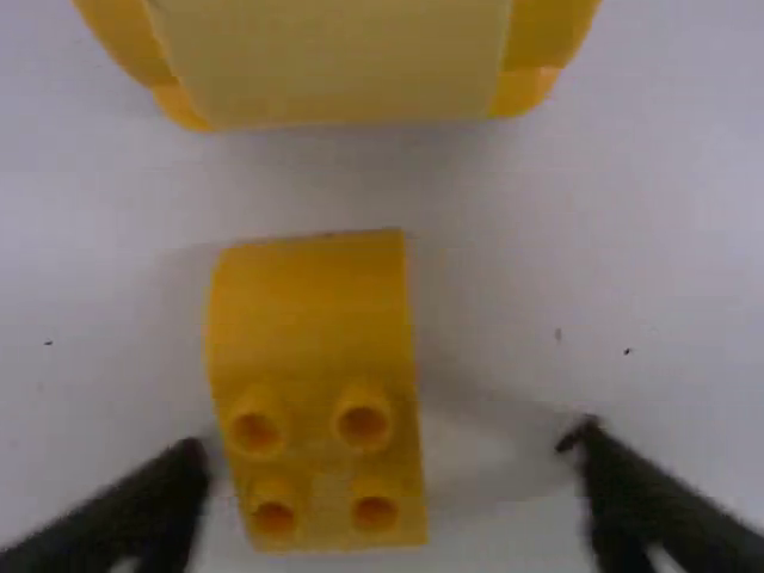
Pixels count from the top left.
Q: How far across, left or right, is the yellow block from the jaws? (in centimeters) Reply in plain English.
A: 1.1 centimeters to the left to line up with the yellow block.
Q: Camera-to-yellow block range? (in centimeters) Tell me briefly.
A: The camera is 6.8 centimeters from the yellow block.
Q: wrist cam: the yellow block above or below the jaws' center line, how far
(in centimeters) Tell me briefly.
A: It's 3.0 centimeters up.
